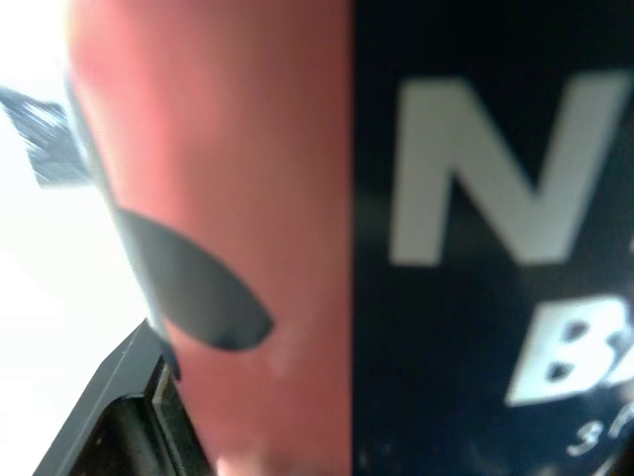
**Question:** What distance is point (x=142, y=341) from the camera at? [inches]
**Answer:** About 2.8 inches from the camera.

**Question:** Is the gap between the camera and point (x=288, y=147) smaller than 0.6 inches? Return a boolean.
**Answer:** False

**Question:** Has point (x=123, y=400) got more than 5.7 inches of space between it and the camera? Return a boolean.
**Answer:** False

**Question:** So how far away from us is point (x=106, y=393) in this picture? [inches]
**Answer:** Approximately 2.5 inches.

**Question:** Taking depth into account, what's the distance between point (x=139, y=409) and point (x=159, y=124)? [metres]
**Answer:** The distance is about 0.048 metres.

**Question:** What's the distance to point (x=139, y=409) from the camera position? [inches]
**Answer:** 2.5 inches or so.

